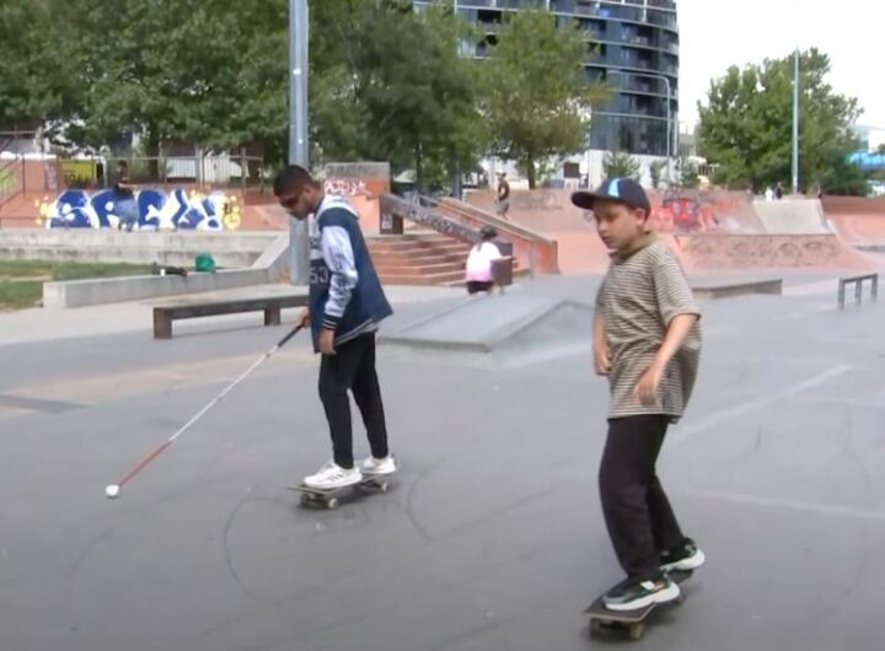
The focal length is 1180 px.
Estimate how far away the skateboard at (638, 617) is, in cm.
430.5
